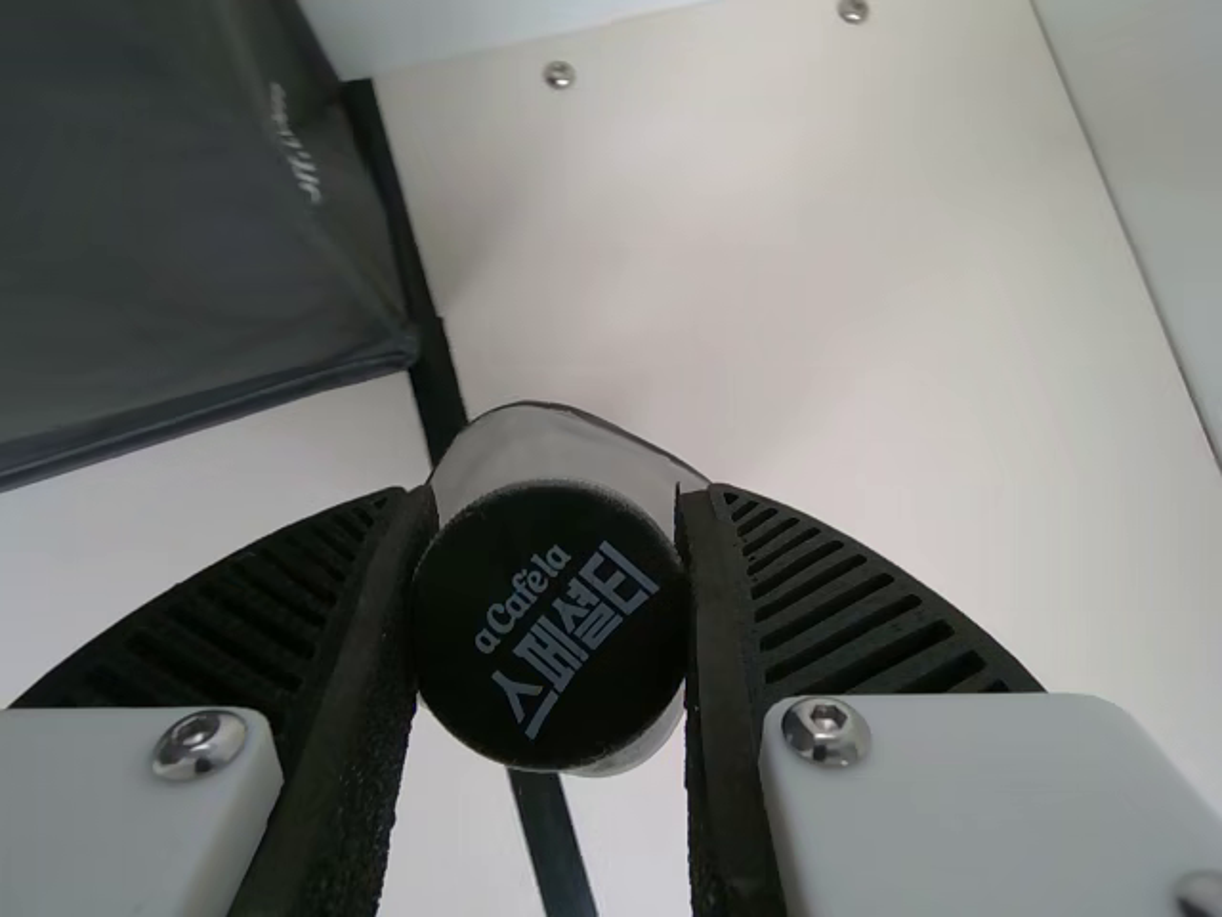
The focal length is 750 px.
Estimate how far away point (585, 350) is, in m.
0.31
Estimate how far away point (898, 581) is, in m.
0.09
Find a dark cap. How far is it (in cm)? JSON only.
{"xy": [548, 593], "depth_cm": 9.4}
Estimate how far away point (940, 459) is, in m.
0.31
